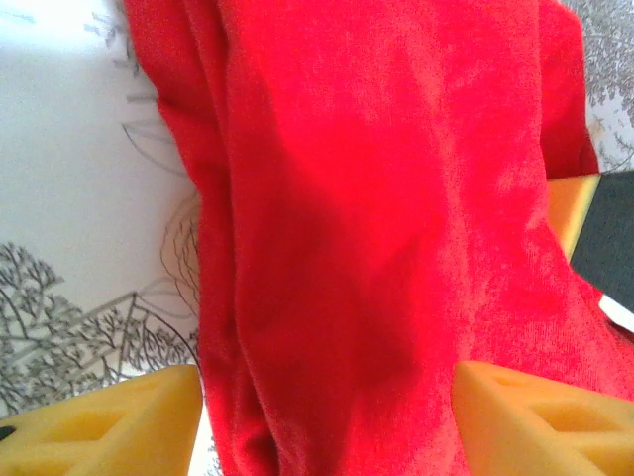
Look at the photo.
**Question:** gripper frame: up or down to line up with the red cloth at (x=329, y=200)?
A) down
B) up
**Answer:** B) up

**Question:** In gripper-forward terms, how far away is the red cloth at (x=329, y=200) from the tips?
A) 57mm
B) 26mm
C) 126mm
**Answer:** B) 26mm

